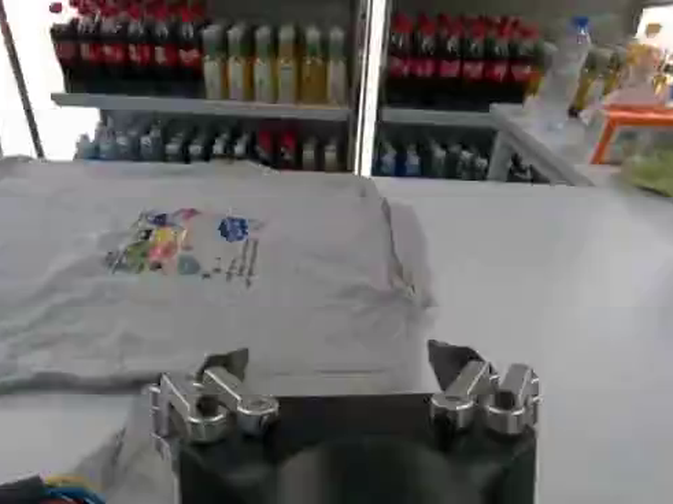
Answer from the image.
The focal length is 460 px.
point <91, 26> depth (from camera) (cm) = 127
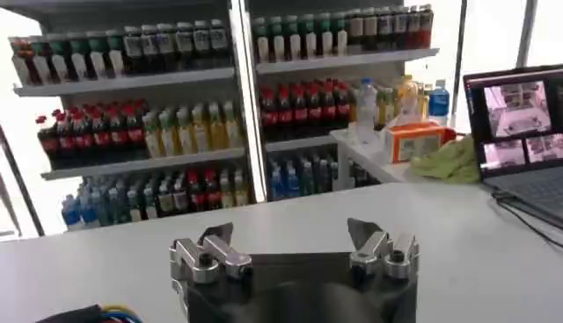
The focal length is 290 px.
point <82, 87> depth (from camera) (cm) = 120
